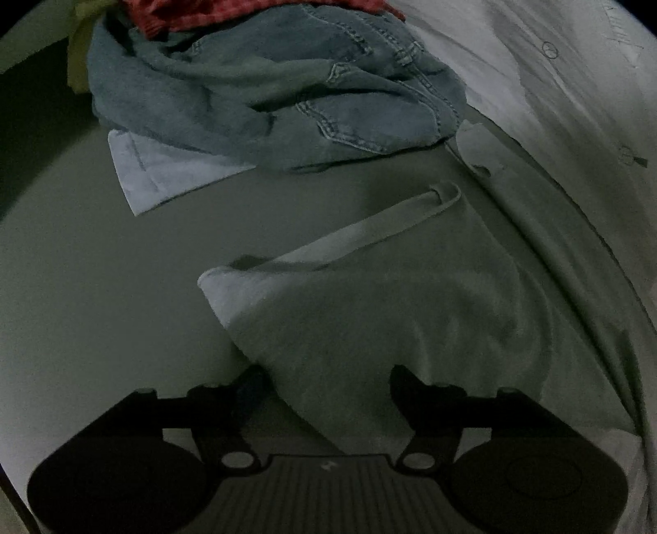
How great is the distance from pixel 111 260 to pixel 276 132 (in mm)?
149

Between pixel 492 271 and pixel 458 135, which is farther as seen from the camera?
pixel 458 135

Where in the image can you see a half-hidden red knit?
(246, 12)

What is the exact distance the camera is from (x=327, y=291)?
0.611 ft

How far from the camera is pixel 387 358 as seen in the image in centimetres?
17.5

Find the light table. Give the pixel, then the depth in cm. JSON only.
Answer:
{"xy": [102, 287], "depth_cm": 16.2}

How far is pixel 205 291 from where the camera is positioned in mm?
170

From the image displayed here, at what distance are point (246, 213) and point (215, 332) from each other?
0.287 feet

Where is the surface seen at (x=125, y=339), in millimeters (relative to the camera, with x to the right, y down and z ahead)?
(-118, 24, 153)

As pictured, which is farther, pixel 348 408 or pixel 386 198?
pixel 386 198

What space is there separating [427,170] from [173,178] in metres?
0.229

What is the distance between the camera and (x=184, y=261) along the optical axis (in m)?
0.182

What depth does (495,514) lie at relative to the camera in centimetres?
4.0

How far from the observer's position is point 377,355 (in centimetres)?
17.5

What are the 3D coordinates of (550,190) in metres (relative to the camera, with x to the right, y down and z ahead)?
(0.311, -0.150, 0.322)

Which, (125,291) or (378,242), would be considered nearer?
(125,291)

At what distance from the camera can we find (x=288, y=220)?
21.0cm

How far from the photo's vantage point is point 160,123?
0.565 feet

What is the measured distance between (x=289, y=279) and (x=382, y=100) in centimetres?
18.6

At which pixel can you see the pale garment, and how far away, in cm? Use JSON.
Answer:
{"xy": [390, 311], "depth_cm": 19.1}
